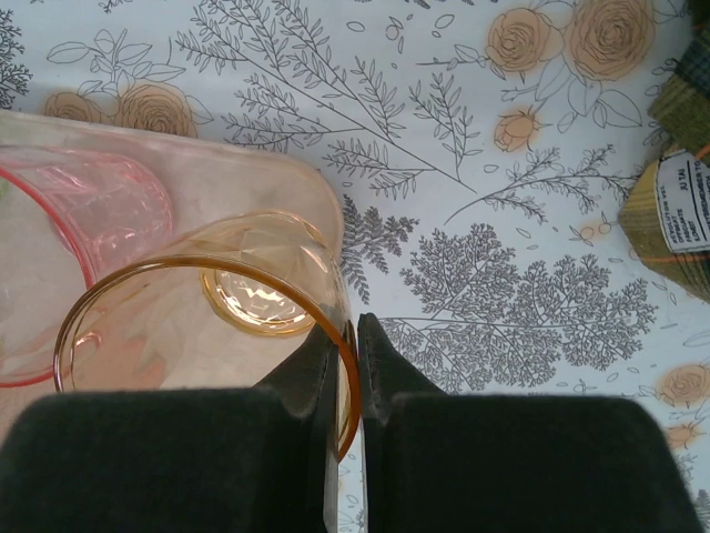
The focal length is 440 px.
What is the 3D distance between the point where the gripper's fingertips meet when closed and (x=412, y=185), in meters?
0.10

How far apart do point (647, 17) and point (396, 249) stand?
153 millimetres

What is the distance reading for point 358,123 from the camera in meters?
0.21

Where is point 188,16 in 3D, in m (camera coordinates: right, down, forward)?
(-0.076, -0.112, 0.195)

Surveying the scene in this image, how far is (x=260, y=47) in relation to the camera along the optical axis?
0.20m

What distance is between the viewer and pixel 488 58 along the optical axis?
199mm

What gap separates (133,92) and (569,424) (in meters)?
0.23

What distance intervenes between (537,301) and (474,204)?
0.07 metres

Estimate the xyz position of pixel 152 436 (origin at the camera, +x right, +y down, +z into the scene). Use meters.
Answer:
(-0.016, 0.013, 0.033)

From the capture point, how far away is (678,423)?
0.876 ft

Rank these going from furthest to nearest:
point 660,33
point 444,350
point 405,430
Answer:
point 444,350 → point 660,33 → point 405,430

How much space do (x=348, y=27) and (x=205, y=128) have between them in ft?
0.27

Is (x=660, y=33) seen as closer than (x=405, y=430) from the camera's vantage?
No

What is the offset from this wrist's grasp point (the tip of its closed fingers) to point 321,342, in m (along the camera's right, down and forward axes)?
(-0.007, 0.001, -0.039)

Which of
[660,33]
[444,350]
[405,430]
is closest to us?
[405,430]

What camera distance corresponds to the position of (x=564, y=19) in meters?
0.19

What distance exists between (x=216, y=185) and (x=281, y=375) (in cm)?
15.1

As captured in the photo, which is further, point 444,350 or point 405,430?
point 444,350

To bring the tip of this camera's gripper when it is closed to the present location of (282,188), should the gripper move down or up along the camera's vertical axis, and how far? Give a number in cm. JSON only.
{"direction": "up", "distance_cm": 5.7}

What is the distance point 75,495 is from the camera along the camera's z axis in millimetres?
31

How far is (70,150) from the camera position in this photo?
209 mm

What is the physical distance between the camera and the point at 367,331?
120mm

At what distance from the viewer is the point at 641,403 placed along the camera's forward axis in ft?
0.86

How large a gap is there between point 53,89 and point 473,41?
7.82 inches

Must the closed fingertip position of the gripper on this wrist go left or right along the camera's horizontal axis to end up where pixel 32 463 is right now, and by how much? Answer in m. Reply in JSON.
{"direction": "left", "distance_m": 0.022}

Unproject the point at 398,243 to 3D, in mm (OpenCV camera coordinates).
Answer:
(22, -11, 230)
